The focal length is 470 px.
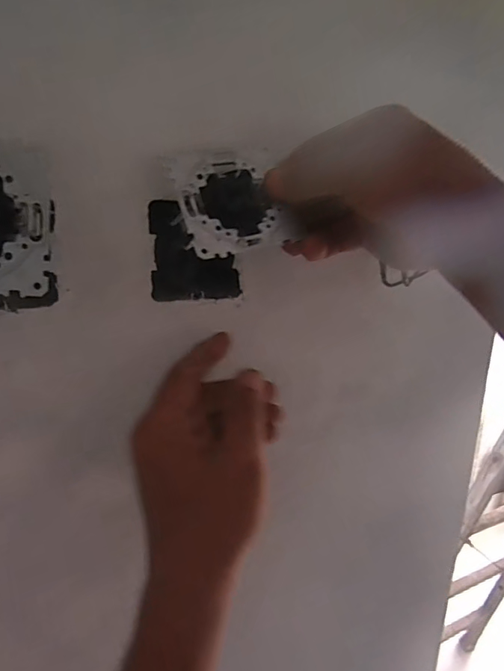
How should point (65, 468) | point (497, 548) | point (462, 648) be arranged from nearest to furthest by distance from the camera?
point (65, 468) → point (497, 548) → point (462, 648)

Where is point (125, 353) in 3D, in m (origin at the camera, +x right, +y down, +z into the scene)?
(-0.082, 0.011, 0.301)

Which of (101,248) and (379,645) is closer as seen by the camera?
(101,248)

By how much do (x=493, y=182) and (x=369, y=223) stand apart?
0.229ft

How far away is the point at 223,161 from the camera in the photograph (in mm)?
284

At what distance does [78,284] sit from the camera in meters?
0.285

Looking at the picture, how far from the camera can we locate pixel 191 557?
0.232 metres

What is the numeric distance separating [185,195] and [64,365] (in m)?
0.128

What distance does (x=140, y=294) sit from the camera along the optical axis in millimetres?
302

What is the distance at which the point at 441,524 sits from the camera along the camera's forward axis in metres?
0.528

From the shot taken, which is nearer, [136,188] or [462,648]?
[136,188]

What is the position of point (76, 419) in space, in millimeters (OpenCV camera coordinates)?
(-113, 54, 301)

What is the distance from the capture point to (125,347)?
301 millimetres

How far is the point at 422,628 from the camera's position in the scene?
56.0 cm

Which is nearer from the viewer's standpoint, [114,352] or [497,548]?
[114,352]

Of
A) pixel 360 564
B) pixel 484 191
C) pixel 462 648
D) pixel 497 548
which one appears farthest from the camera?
pixel 462 648

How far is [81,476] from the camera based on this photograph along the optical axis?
1.037ft

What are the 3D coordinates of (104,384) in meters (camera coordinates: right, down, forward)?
(-0.094, 0.031, 0.298)

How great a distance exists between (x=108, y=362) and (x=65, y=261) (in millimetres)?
67

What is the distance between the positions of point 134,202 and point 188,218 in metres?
0.044

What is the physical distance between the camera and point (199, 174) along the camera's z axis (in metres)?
0.276

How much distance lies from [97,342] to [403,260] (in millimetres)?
194

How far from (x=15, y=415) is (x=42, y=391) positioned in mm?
24
